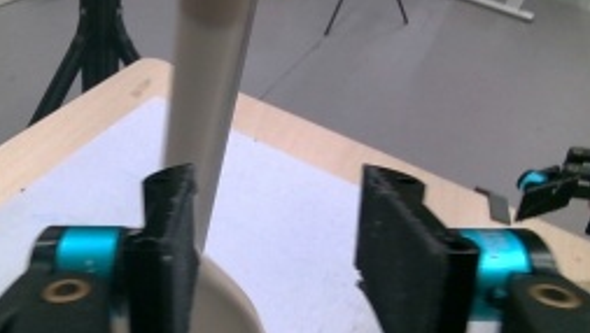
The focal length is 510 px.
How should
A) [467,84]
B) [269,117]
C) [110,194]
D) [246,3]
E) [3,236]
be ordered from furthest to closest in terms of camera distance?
[467,84], [269,117], [110,194], [3,236], [246,3]

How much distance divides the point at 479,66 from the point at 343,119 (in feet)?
3.30

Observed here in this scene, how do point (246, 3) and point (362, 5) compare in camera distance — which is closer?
point (246, 3)

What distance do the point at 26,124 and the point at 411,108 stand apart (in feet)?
4.58

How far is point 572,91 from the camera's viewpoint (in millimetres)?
2572

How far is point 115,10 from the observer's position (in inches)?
50.65

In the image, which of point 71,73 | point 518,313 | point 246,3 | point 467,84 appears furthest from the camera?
point 467,84

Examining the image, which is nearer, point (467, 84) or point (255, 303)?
point (255, 303)

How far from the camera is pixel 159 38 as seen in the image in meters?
2.00

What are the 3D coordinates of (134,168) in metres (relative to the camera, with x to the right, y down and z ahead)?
(-0.148, 0.002, 0.450)

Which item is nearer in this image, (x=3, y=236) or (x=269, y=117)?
(x=3, y=236)

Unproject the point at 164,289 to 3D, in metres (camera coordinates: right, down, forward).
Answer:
(-0.019, 0.018, 0.072)

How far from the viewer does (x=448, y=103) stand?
216.5 centimetres

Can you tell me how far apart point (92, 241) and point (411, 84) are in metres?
2.24

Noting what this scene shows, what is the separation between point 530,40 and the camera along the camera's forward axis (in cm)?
300.6

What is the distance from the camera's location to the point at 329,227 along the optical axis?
1.506 ft

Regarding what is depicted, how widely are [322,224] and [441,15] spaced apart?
2.80 m

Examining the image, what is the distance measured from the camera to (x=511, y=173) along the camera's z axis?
73.44 inches

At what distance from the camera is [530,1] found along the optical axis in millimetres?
3638

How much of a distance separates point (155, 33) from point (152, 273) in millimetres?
2091

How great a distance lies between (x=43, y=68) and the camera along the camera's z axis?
1.62 metres

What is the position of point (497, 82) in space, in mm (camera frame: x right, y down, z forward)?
(907, -379, 2447)

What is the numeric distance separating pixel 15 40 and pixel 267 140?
61.51 inches
